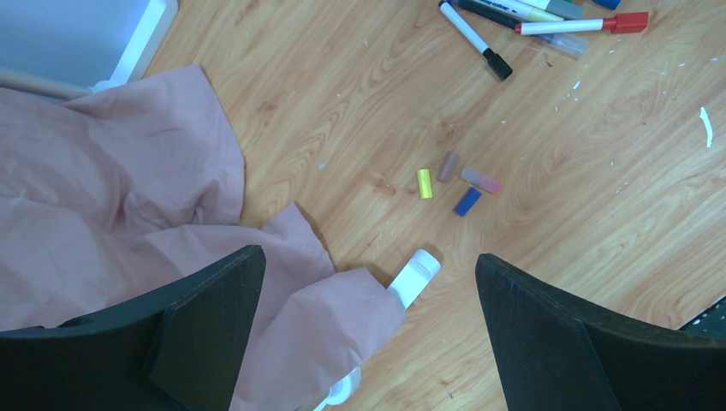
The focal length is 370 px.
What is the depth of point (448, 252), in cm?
38.8
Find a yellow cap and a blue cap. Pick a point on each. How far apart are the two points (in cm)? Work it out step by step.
Yellow cap: pixel (425, 175), depth ≈ 38.5 cm
Blue cap: pixel (470, 199), depth ≈ 37.1 cm
Difference in the image plane ≈ 5.0 cm
Depth difference = 38.5 - 37.1 = 1.4 cm
Total distance = sqrt(difference in the image plane^2 + depth difference^2) = sqrt(5.0^2 + 1.4^2) = 5.2 cm
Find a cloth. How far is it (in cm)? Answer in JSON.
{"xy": [121, 162], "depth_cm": 50.0}
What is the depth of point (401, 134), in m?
0.400
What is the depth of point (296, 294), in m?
0.382
